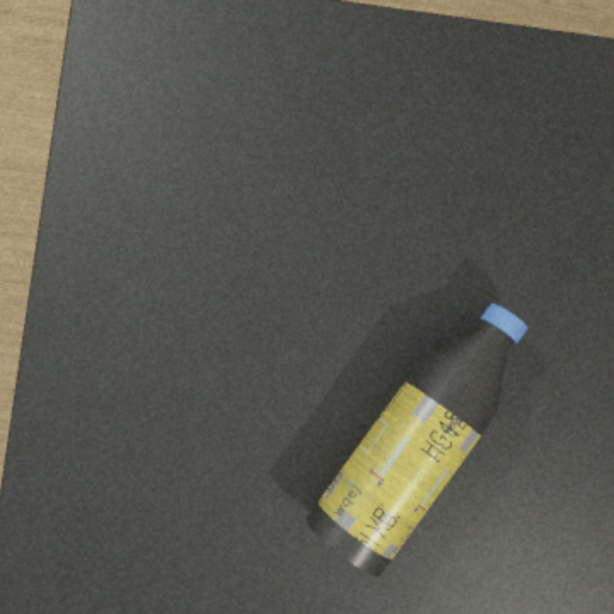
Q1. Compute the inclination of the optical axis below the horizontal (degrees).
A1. 87

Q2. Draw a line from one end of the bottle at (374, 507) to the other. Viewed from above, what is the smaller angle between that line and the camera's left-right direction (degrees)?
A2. 54

